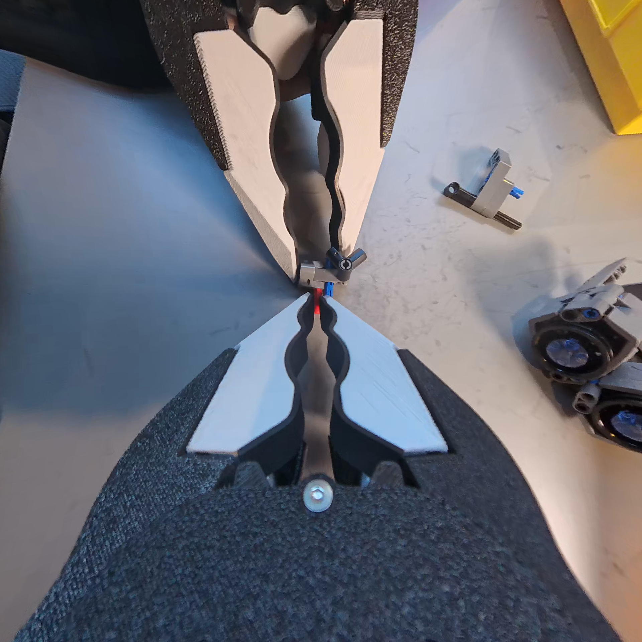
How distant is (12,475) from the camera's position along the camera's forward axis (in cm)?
12.8

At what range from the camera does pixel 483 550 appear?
0.146 ft

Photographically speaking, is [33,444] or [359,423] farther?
[33,444]

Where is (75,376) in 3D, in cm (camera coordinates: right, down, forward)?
(-12.7, 2.9, 13.9)

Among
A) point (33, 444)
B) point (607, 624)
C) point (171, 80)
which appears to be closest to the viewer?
point (607, 624)

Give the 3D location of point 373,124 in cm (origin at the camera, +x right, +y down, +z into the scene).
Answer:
(2.3, -8.5, 11.6)

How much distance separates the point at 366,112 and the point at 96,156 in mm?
165

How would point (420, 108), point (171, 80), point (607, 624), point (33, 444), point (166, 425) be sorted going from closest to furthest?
point (607, 624)
point (166, 425)
point (171, 80)
point (33, 444)
point (420, 108)

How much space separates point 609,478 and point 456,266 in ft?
0.48

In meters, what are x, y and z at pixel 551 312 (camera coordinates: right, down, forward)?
(0.119, -0.005, 0.139)

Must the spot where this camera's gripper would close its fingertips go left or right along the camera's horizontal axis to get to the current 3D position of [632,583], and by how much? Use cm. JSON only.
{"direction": "right", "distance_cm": 16.2}

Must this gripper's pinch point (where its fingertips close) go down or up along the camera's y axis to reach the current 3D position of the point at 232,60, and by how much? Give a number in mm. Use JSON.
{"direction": "up", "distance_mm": 79}

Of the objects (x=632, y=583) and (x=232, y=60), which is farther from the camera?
(x=632, y=583)

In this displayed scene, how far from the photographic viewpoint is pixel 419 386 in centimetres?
8.0

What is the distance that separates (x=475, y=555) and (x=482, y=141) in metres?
0.24

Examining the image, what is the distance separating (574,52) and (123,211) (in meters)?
0.36

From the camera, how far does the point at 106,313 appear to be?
0.15m

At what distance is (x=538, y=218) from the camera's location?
0.598ft

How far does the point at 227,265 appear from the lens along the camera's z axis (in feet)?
0.52

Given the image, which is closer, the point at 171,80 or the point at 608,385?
the point at 171,80

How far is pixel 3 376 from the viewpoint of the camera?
13.6 centimetres

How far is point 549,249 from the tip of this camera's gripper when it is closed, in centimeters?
15.7

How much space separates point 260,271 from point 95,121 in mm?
144

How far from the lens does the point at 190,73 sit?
96mm

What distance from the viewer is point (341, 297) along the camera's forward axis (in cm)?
16.0

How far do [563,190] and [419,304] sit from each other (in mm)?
139

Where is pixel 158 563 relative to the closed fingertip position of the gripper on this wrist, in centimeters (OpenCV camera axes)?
(-2.6, 5.3, -11.0)
